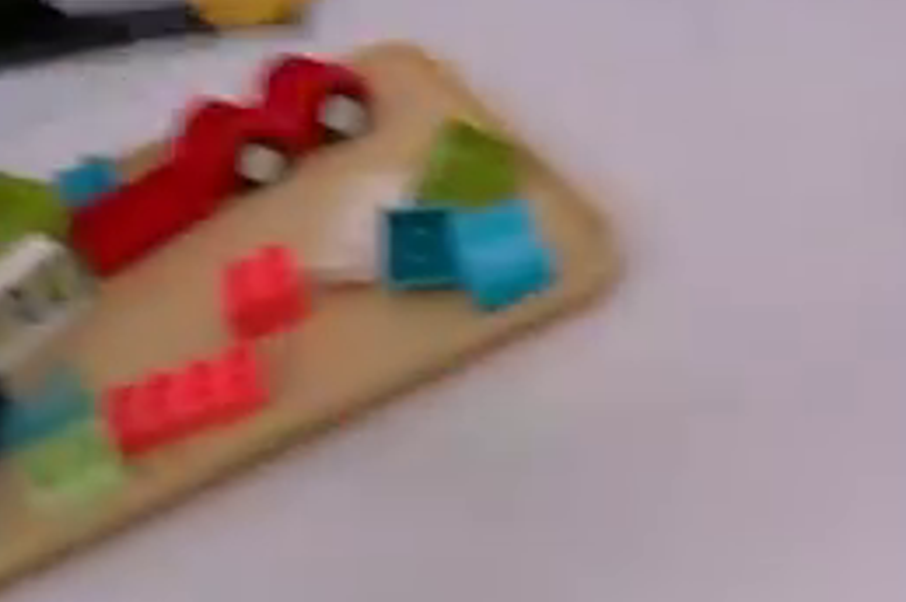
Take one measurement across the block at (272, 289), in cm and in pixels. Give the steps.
True size ≈ 3.3 cm
Endpoints: (225, 308), (303, 277)
Size in pixels = sqrt((303 - 225)^2 + (308 - 277)^2) = 84 px
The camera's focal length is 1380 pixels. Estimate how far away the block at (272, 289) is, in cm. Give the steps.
Distance from the camera = focal length * true size / size in pixels = 1380 * 3.3 / 84 = 54.2 cm
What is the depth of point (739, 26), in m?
0.655
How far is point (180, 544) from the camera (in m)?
0.480
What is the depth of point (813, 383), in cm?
45.5
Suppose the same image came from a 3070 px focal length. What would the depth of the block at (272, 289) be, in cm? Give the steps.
Distance from the camera = focal length * true size / size in pixels = 3070 * 3.3 / 84 = 120.6 cm
